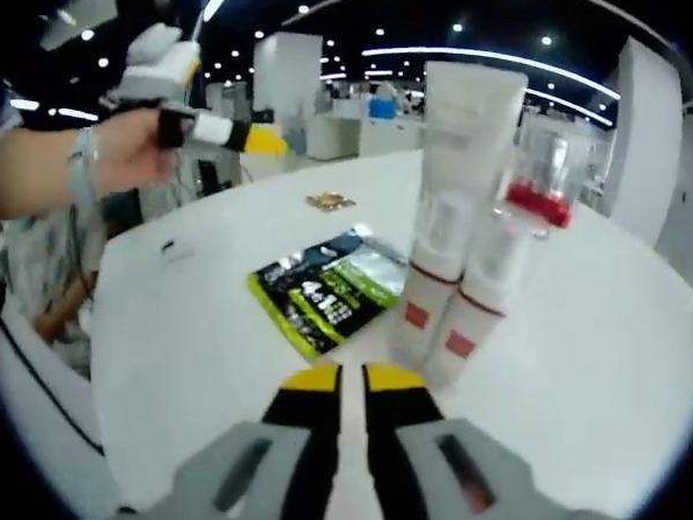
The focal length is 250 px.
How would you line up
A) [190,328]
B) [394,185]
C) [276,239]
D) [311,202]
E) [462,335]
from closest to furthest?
[462,335]
[190,328]
[276,239]
[311,202]
[394,185]

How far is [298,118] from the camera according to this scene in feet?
11.87

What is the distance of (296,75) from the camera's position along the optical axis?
3232 mm

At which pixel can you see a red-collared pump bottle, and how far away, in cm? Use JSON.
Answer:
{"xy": [509, 269], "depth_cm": 8.5}

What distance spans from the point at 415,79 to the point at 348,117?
8.011 feet

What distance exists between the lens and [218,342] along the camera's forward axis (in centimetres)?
17.1

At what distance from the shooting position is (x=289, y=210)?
1.210 ft

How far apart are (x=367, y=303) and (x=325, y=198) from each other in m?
0.25

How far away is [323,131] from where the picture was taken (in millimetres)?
3128

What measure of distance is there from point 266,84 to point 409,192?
4.15m

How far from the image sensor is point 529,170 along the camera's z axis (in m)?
0.09

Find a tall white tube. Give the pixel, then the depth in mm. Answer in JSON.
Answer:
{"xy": [451, 201], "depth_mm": 101}

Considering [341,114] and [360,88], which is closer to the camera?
[341,114]

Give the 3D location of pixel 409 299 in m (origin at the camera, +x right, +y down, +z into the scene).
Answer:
(0.034, 0.021, 0.130)

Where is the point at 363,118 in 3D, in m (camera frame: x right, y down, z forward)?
(0.196, -1.653, 2.515)

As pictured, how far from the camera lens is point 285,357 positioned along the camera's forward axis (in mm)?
166

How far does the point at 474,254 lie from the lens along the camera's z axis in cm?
9.7

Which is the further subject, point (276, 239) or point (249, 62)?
point (249, 62)

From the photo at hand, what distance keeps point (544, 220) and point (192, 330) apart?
25.6 centimetres

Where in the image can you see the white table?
(586,364)

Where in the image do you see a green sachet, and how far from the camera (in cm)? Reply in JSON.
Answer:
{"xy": [329, 287], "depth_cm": 22.3}
